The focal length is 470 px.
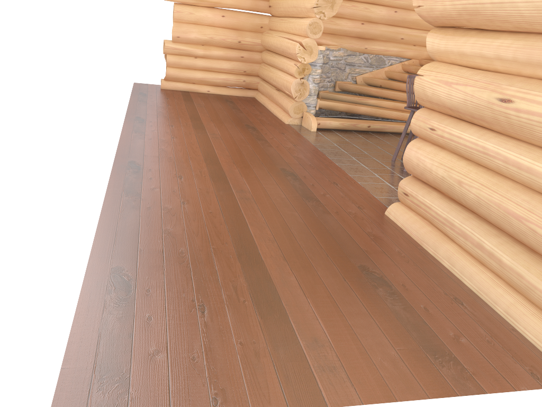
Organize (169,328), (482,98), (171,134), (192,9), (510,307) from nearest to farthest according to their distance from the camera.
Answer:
(169,328)
(510,307)
(482,98)
(171,134)
(192,9)

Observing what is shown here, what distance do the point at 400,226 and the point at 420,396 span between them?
8.08 feet

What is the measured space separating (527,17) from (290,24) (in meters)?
6.77

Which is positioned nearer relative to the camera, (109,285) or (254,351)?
(254,351)

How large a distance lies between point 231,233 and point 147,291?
1.16 metres

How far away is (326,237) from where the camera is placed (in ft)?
14.3

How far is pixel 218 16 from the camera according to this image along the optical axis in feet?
36.3

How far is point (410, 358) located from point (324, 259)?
125 centimetres

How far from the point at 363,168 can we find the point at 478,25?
296 cm

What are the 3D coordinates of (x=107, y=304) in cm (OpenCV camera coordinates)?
(-104, 64, 298)

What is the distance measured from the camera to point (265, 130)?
27.5 feet

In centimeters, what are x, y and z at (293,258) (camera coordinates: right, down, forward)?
(19, 46, 387)

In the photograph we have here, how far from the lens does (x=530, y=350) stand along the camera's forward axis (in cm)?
307

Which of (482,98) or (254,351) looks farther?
(482,98)

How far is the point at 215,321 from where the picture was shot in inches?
116

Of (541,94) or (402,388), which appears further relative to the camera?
(541,94)

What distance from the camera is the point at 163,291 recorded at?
10.5ft

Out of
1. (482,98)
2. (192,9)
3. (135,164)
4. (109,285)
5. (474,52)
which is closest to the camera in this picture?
(109,285)

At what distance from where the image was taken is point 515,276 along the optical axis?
3.41 metres

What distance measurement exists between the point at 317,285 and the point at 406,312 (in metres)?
0.65

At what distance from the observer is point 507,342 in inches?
123

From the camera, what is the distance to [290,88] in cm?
888

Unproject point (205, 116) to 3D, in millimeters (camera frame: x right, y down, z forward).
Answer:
(-1244, -1657, 8935)
